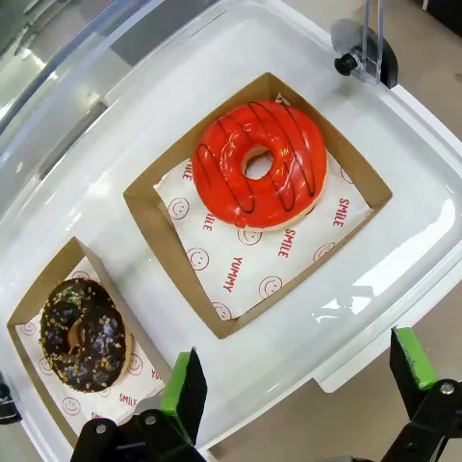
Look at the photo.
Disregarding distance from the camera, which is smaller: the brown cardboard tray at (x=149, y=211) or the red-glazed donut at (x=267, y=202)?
the red-glazed donut
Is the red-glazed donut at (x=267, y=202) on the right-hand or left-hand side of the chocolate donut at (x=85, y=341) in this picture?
right
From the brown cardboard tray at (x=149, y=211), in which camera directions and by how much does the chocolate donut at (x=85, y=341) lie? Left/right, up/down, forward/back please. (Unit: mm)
left 51 mm, down 100 mm and back 21 mm
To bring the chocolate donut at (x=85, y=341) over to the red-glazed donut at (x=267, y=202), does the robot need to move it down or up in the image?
up
